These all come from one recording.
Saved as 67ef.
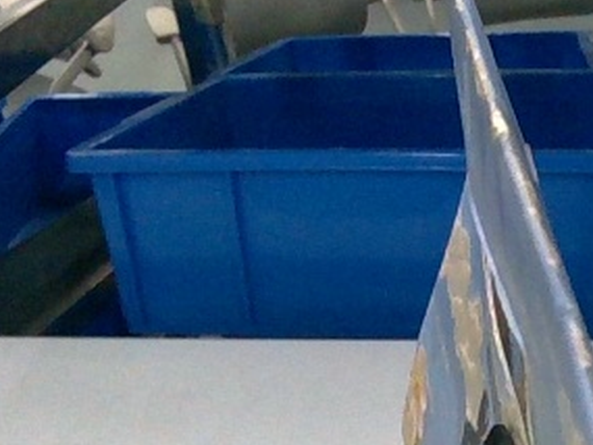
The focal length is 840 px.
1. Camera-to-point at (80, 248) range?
around 1.00 metres
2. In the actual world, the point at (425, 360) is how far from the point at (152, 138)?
around 0.68 metres
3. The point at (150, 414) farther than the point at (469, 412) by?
around 0.48 metres
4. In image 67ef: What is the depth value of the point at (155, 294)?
around 0.76 metres
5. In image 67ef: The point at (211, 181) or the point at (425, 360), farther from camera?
the point at (211, 181)
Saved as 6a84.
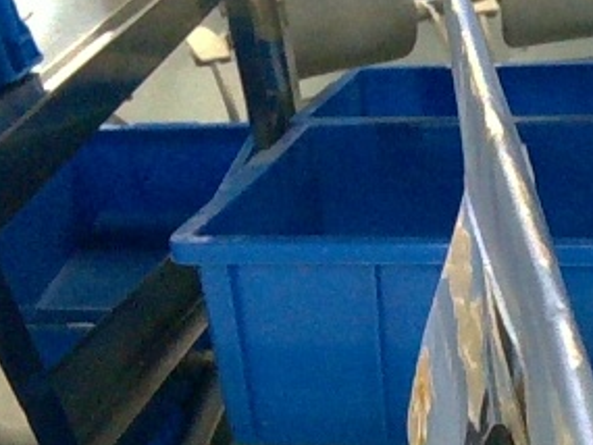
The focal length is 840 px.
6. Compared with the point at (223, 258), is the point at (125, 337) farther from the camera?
yes
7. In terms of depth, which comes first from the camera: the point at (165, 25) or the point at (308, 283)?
the point at (308, 283)
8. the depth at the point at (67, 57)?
around 0.83 metres
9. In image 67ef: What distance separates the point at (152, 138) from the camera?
around 0.84 metres
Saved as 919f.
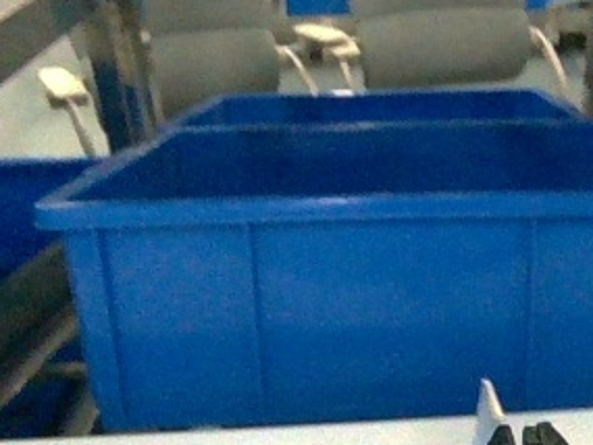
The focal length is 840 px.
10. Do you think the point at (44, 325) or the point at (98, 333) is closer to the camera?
the point at (98, 333)
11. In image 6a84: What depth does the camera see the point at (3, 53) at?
around 0.81 metres
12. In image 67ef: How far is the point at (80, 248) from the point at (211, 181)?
around 0.35 metres
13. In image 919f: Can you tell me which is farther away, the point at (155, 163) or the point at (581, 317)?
the point at (155, 163)
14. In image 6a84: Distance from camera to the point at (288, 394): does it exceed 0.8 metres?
no
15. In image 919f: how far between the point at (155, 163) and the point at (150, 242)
around 0.24 metres
